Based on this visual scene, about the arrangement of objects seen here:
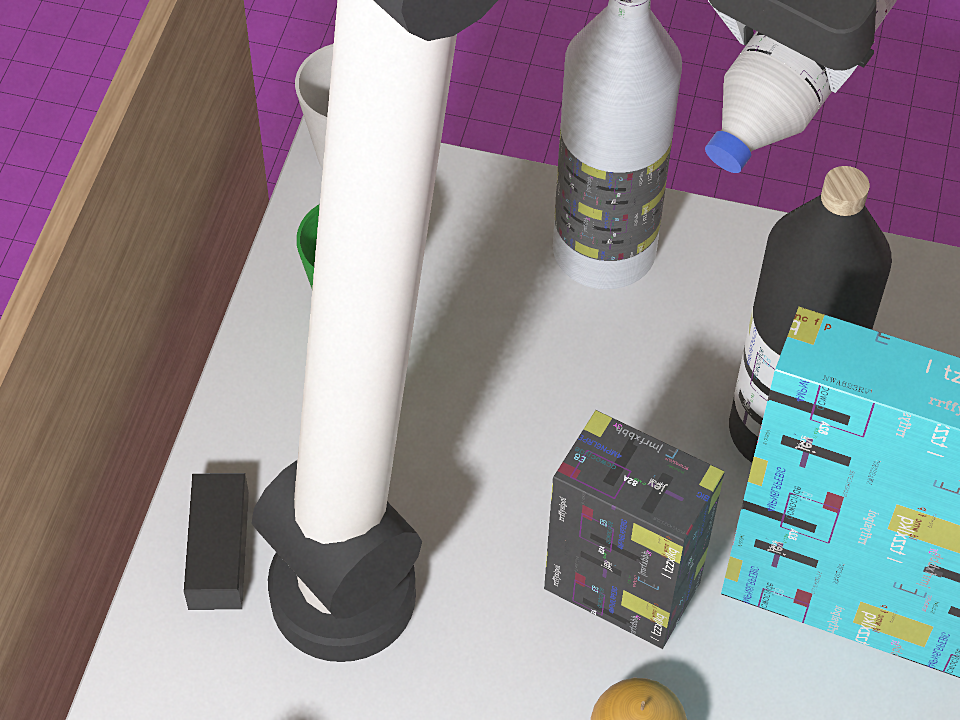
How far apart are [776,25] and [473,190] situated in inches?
17.70

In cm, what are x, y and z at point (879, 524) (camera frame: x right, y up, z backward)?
(27.0, -11.1, -135.8)

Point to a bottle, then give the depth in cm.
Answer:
(615,145), 152.0 cm

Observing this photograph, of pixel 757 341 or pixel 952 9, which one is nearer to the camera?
pixel 757 341

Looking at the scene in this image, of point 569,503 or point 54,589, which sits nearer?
point 569,503

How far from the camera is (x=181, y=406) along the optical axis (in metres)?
1.767

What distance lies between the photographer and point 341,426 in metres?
1.282

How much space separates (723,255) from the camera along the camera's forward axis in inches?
66.79

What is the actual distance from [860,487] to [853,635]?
0.204 metres

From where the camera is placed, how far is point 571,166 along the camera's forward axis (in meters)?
1.569

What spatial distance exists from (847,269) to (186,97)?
549 millimetres

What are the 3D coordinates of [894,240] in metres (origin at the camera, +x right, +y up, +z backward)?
(0.352, 0.101, -1.707)

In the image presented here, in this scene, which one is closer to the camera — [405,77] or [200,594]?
[405,77]

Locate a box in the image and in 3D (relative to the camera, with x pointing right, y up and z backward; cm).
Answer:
[630,527], at (10.3, -11.5, -137.8)

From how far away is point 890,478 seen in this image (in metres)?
1.309

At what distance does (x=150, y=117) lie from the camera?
1512 mm

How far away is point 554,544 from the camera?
4.777ft

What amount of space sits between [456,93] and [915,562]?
5.170ft

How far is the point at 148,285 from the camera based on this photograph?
1.596m
